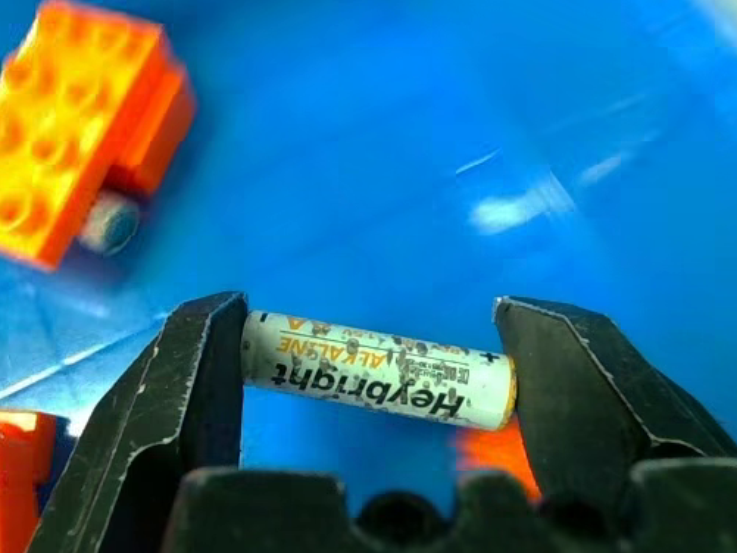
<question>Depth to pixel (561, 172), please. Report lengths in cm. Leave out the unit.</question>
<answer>15.5</answer>
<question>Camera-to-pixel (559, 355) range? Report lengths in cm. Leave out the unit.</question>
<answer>8.7</answer>
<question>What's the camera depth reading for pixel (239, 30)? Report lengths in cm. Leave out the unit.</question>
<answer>16.5</answer>
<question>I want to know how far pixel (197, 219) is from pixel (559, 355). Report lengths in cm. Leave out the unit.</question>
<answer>9.5</answer>
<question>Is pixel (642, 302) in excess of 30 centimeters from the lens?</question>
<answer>Nope</answer>
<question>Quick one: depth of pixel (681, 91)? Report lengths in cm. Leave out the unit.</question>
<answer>15.6</answer>
